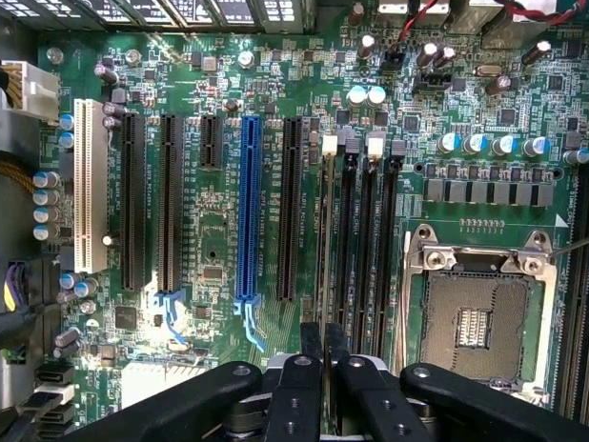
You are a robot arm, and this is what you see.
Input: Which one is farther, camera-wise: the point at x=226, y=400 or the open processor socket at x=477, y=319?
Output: The open processor socket at x=477, y=319, it's more distant.
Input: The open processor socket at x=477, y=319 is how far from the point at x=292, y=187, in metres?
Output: Looks like 0.115m.
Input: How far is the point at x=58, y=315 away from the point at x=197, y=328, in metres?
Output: Around 0.077m, point to point.
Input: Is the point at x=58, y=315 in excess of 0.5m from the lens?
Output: No.
